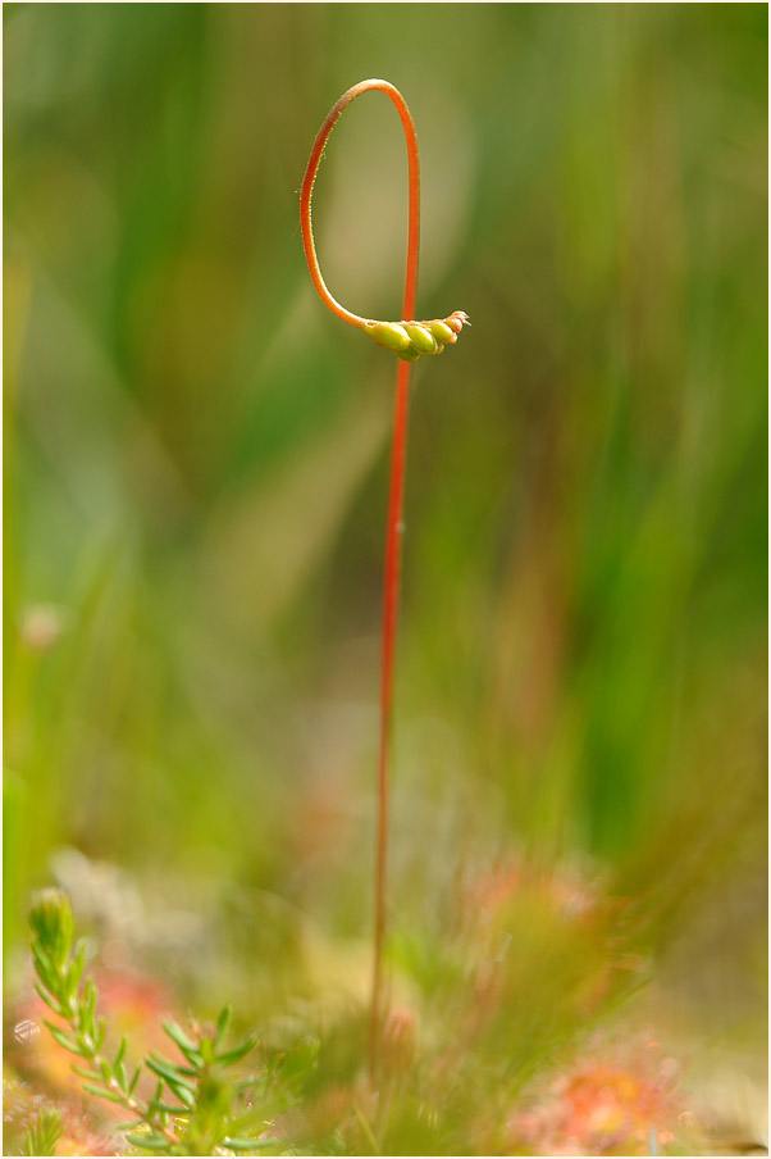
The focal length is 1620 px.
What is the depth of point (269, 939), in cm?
23.3
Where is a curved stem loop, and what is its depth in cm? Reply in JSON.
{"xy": [392, 503], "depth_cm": 19.2}
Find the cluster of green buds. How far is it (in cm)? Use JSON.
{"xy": [418, 335], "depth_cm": 16.5}
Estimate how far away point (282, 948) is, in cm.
23.1
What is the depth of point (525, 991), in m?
0.192
